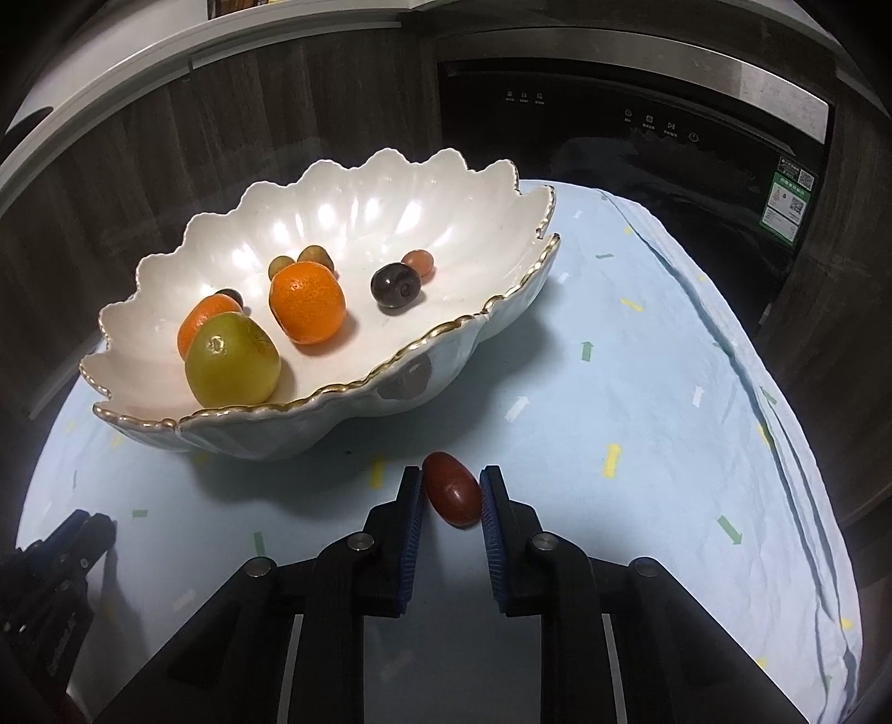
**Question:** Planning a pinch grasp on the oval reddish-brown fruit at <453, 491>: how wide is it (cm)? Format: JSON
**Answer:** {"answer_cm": 1.8}

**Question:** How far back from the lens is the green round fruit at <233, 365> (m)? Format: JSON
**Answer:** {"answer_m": 0.124}

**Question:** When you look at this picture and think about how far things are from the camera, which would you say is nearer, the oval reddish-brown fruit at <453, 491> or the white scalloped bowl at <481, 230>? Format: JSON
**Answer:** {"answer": "oval reddish-brown fruit"}

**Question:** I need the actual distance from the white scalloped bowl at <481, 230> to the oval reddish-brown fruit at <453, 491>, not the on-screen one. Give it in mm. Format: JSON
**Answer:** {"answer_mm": 162}

